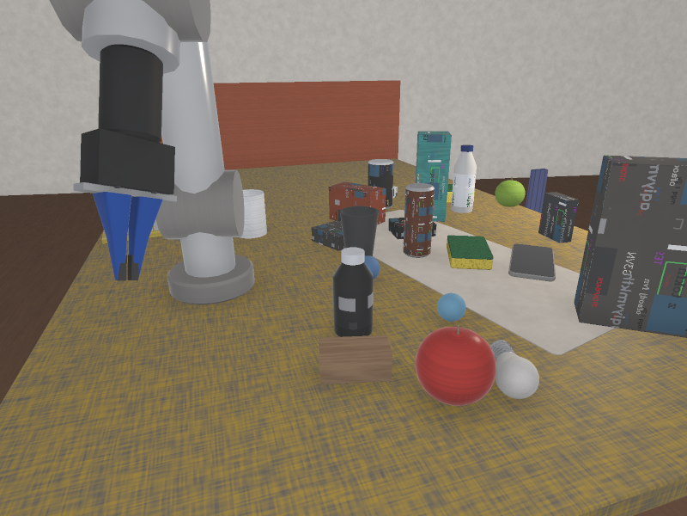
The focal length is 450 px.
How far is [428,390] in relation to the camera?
1.486 ft

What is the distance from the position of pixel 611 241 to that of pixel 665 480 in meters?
0.291

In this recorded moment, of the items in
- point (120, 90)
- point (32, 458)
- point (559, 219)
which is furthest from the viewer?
point (559, 219)

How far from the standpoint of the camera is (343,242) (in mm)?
893

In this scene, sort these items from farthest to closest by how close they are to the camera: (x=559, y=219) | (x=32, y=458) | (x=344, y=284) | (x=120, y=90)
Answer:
(x=559, y=219) > (x=344, y=284) > (x=32, y=458) > (x=120, y=90)

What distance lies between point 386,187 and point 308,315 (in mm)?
587

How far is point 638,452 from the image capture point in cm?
40.7

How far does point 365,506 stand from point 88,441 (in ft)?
0.896

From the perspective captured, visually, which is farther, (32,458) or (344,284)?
(344,284)

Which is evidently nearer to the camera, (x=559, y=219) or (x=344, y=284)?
(x=344, y=284)

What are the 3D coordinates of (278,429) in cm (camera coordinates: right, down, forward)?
(-6.4, 16.9, 44.0)

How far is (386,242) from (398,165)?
2.960 feet

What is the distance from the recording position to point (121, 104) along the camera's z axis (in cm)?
37.9

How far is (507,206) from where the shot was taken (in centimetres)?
117.4

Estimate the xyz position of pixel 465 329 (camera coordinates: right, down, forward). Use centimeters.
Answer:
(12.8, 7.5, 46.7)

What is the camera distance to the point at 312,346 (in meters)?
0.576

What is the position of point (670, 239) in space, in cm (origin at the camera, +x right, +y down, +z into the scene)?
(40.0, -2.3, 54.6)

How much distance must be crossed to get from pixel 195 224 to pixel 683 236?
64.1 centimetres

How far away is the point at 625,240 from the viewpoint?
0.563m

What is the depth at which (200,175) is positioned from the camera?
63.7 centimetres

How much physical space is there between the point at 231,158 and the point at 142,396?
135.6 cm

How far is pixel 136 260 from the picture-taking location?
1.338 feet

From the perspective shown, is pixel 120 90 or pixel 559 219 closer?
pixel 120 90
